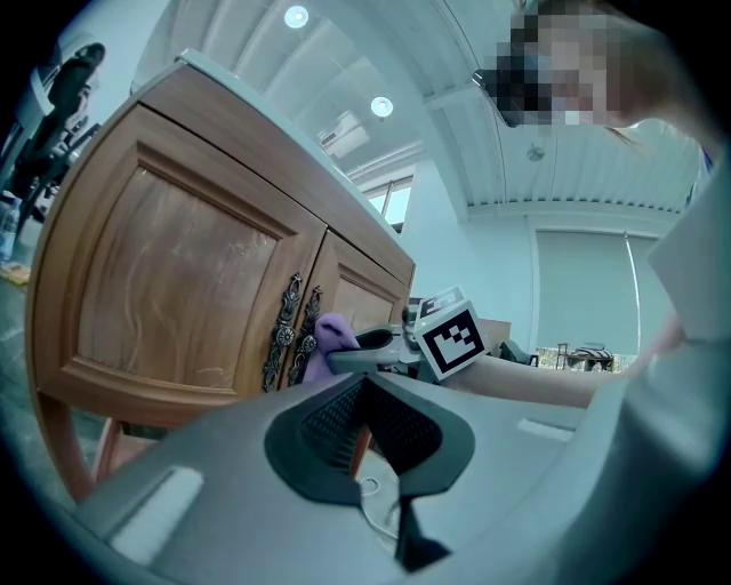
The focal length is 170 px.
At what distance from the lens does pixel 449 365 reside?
0.156 metres

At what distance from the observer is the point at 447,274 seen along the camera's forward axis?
266.3 cm

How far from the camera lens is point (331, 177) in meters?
0.225

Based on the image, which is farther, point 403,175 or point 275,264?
point 403,175

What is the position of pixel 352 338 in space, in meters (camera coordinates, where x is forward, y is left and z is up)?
(0.216, 0.016, -0.065)

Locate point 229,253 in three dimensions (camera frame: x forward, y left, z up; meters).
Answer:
(0.146, 0.137, 0.036)

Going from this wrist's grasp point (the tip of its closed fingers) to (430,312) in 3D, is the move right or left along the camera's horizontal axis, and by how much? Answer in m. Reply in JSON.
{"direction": "right", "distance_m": 0.062}

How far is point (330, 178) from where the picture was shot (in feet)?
0.733

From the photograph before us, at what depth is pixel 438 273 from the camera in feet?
9.079

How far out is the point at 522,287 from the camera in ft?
6.223

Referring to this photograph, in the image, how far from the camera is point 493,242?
7.536 ft

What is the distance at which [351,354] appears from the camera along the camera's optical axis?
20.5 cm

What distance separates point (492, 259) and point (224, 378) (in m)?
3.025

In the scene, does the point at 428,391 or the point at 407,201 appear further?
the point at 407,201

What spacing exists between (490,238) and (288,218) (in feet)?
10.157

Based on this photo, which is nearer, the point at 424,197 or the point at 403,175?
the point at 424,197

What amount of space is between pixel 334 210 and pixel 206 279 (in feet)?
0.599

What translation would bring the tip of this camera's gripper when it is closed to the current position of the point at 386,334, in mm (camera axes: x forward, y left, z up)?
(129, -23, -12)

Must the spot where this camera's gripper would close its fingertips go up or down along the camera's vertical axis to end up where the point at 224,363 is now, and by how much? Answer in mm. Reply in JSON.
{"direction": "down", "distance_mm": 26}

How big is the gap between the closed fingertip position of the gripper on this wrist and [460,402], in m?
0.060

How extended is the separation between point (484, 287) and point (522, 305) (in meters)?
0.593

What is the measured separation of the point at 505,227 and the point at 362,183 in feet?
14.319

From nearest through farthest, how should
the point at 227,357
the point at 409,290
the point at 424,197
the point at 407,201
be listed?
the point at 227,357
the point at 409,290
the point at 424,197
the point at 407,201

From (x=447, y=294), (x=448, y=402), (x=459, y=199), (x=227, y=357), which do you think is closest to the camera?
(x=448, y=402)

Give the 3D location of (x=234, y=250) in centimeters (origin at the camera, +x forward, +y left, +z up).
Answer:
(15.0, 13.3, 3.8)

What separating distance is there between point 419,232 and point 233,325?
3.497 m

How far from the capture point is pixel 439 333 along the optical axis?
15.4cm
